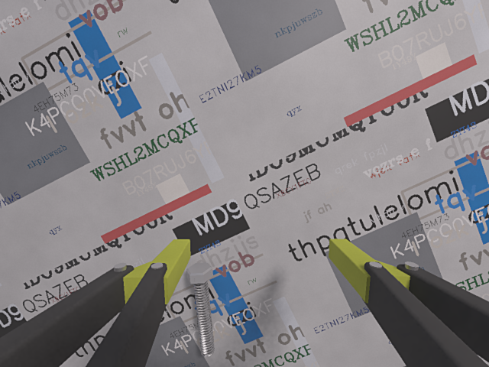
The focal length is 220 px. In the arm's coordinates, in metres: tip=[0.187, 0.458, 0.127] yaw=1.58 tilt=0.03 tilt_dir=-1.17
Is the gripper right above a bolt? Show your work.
Bolt: at (202, 303)
Going straight down, the gripper lands at: (256, 218)
Offset right in the picture: about -0.044 m
Offset up in the picture: about -0.067 m
Picture right, in the arm's axes = (cos(yaw), sin(yaw)) = (cos(1.58), sin(1.58)) = (-0.009, 1.000)
Picture up, in the arm's axes = (-sin(yaw), cos(yaw)) = (-1.000, -0.009)
Move = offset right * picture right + offset up * picture up = -0.044 * (-0.009, 1.000) + (-0.067) * (-1.000, -0.009) = (0.067, -0.043) m
Goal = tip + move = (0.187, 0.458) + (0.067, -0.043) = (0.254, 0.415) m
Distance to move = sqrt(0.067^2 + (-0.043)^2) = 0.080 m
Lined up (within 0.02 m)? 0.080 >= 0.02, so no
